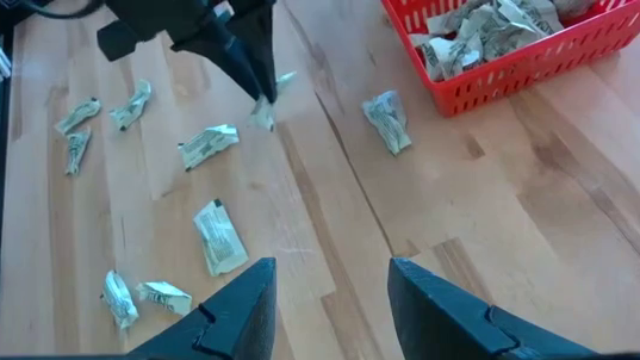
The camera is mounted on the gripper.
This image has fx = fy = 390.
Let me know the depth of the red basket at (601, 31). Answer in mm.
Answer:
Somewhere near 227 millimeters.
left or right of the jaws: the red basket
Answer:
Pretty sure it's right.
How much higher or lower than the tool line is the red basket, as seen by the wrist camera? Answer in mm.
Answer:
Just 76 millimeters up.
